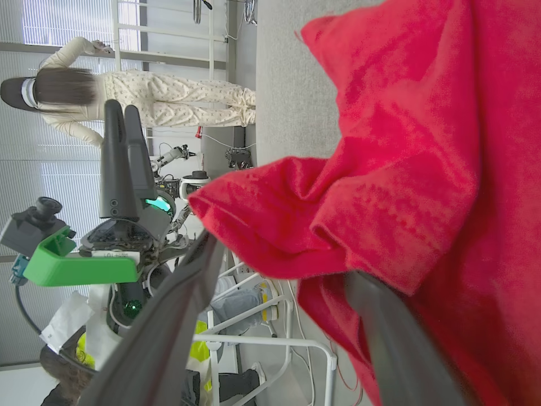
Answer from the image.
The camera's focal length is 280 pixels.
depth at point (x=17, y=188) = 207 cm
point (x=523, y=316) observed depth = 8 cm
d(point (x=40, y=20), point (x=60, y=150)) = 94 cm
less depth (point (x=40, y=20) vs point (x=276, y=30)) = point (x=276, y=30)
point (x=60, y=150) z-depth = 206 cm
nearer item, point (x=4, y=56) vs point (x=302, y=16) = point (x=302, y=16)
